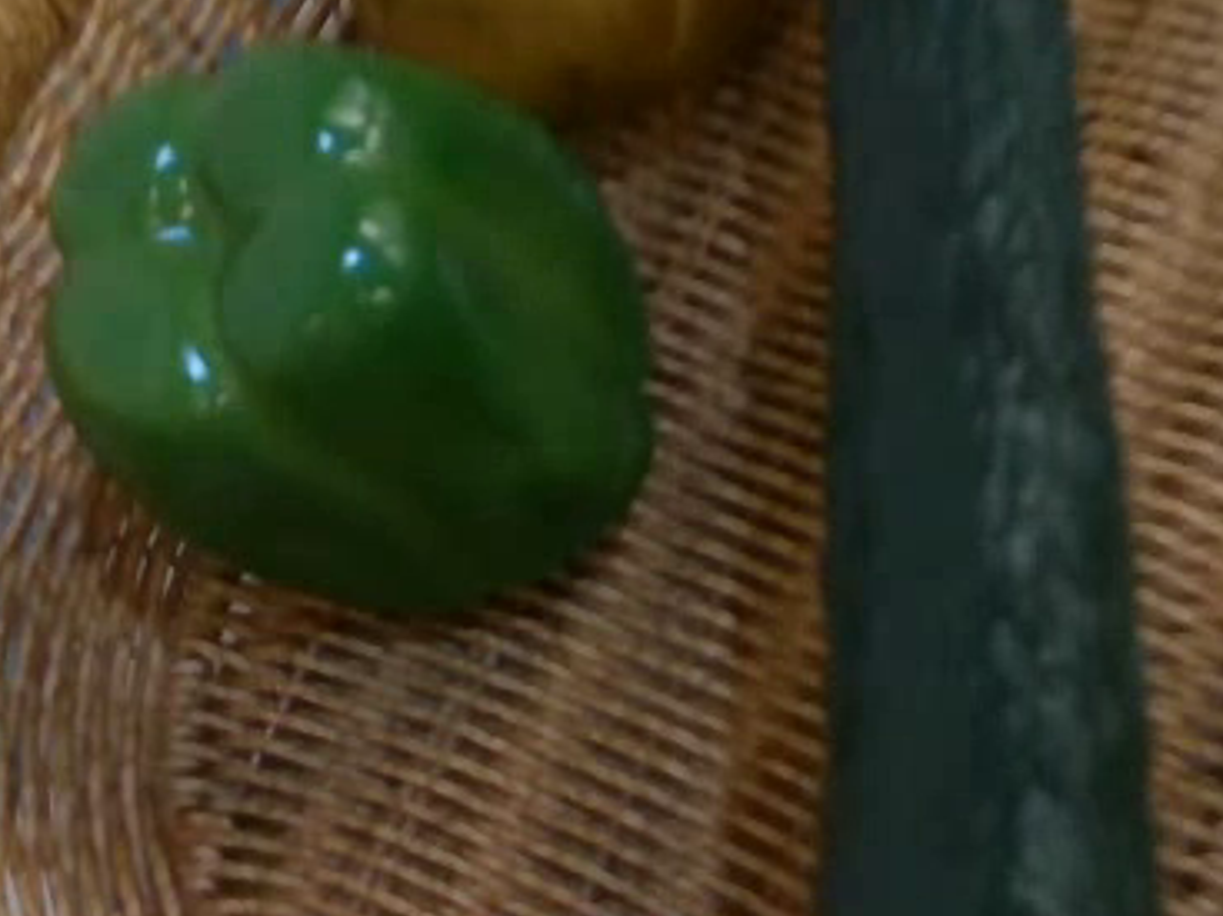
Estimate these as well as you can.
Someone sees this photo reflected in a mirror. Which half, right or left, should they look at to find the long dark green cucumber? left
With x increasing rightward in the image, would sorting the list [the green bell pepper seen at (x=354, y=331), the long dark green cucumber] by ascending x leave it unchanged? yes
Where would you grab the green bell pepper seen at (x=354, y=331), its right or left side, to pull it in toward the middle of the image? right
